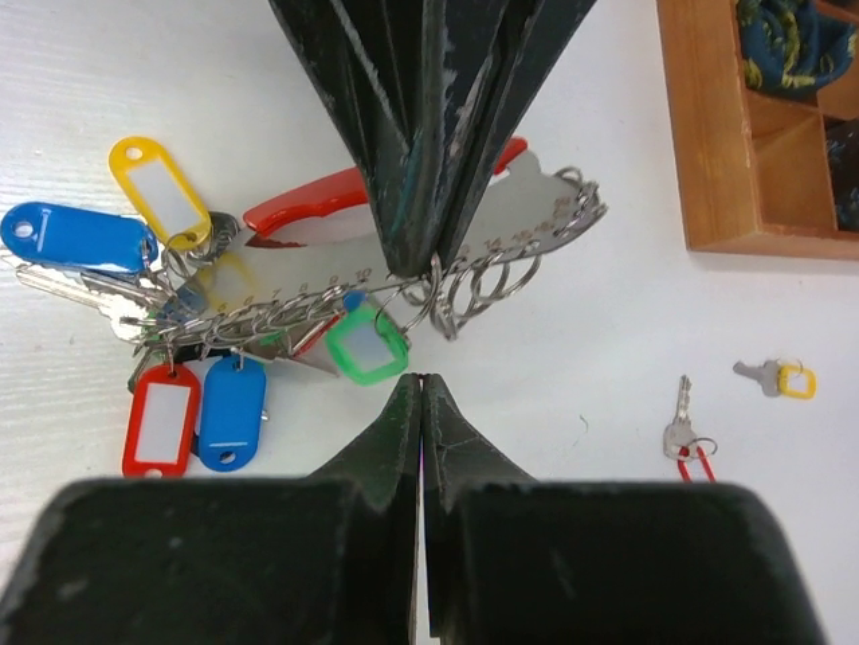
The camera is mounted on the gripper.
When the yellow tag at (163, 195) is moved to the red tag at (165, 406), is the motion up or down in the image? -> down
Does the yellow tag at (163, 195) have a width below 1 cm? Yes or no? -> No
